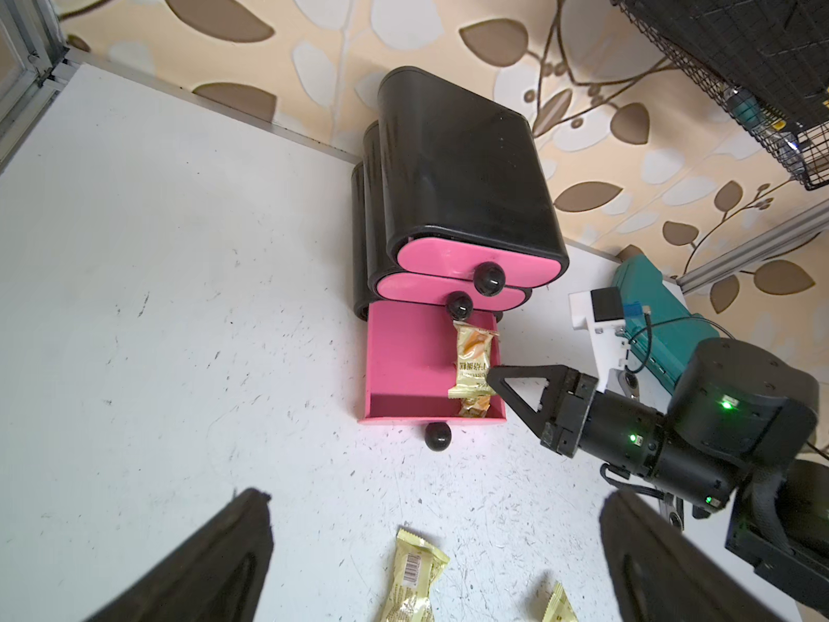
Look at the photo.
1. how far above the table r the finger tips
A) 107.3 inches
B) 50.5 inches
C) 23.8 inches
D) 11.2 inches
D
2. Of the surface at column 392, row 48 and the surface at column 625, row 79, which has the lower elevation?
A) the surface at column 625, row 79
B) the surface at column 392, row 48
B
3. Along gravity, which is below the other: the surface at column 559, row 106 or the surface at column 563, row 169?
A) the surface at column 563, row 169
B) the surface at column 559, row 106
A
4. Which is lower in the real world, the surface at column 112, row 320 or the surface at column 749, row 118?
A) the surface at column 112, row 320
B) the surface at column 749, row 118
A
